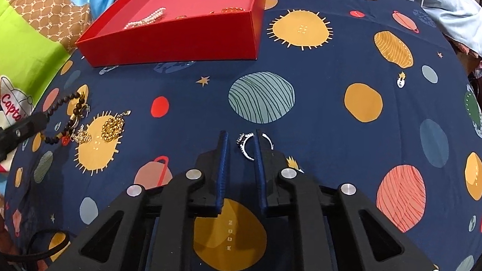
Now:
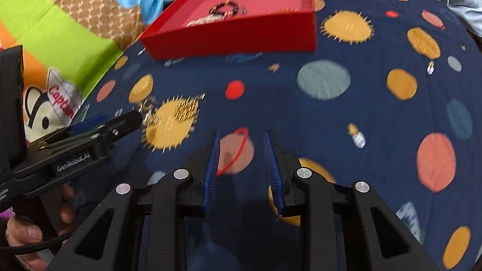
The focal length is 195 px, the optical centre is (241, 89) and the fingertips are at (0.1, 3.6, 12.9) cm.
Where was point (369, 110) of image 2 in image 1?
[317, 137]
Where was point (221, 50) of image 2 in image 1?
[157, 57]
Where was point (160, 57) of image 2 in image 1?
[97, 64]
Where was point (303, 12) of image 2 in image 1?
[244, 12]
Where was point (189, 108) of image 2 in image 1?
[115, 126]
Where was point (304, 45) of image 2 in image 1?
[244, 51]
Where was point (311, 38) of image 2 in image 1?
[251, 43]
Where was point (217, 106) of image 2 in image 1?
[141, 125]
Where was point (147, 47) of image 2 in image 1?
[84, 52]
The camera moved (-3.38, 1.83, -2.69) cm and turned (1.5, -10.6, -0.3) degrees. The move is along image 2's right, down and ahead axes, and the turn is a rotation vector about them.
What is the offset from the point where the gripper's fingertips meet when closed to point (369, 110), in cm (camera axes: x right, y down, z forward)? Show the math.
Same point in image 1: (317, 137)
Lens distortion: noticeable, but triangulation still works here
Without the rotation = (317, 137) rotated by (-1.5, 10.6, 0.3) degrees = (363, 148)
Disparity in y = 148 - 110 = 38 px
Pixels from centre = 148 - 89 = 59 px
Depth = (focal length · move down - pixels from centre · move ahead) / disparity = (195 · 1.83 - 59 · (-2.69)) / 38 = (356.85 - (-158.71)) / 38 = 515.56 / 38 = 13.6 cm
Right of the camera ≈ 10.6 cm
Down from the camera ≈ 1.7 cm
Offset = (right, down, depth) - fingertips = (10.6, 1.7, 13.6) - (0.1, 3.6, 12.9) = (10.5, -1.9, 0.7) cm
Would closing now pinch that exact spot? no
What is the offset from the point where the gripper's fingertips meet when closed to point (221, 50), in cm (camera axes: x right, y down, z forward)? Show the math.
Same point in image 1: (157, 57)
Lens distortion: too large to triangulate
Estimated depth ≈ 23.1 cm
Right of the camera = (x - centre x) · depth / focal length = (221 - 241) · 23.1 / 195 = -2.4 cm
Down from the camera = (y - centre y) · depth / focal length = (50 - 89) · 23.1 / 195 = -4.6 cm
Offset = (right, down, depth) - fingertips = (-2.4, -4.6, 23.1) - (0.1, 3.6, 12.9) = (-2.5, -8.2, 10.2) cm
Would closing now pinch that exact spot? no
